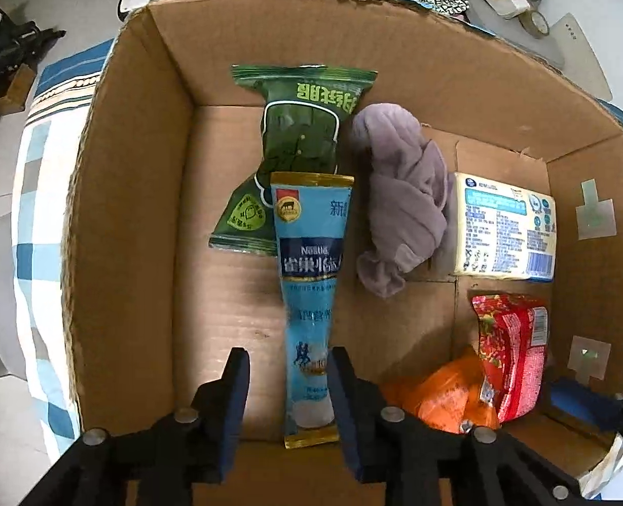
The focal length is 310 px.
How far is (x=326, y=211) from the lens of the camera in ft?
0.538

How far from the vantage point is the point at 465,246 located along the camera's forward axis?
0.172 meters

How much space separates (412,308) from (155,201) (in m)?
0.182

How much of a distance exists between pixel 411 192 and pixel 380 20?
0.323 feet

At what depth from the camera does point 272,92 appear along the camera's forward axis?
150 millimetres

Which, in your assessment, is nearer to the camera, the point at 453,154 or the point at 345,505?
the point at 345,505

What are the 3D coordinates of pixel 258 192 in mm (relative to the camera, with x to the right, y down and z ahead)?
(-29, -33, 166)

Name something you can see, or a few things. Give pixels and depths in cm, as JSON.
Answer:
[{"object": "dark green sealed snack bag", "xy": [298, 143], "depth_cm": 15.4}, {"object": "open brown cardboard box", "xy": [385, 41], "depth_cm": 13.5}, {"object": "bunched lilac cloth", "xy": [405, 198], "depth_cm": 17.4}, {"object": "long light-blue Nestle sachet", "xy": [312, 284], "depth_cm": 16.3}]

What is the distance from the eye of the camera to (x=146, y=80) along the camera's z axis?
12.4 cm

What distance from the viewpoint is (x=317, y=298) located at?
0.164 meters

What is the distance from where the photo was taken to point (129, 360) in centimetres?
12.8

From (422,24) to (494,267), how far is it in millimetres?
147

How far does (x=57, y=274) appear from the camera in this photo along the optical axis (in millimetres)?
179

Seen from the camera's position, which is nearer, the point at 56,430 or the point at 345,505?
the point at 345,505

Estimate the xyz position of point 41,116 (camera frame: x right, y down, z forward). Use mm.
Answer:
(-249, -137, 188)

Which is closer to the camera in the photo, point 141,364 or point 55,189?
point 141,364

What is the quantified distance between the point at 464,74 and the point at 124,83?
18.4 centimetres

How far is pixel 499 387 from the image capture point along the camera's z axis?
0.186 metres
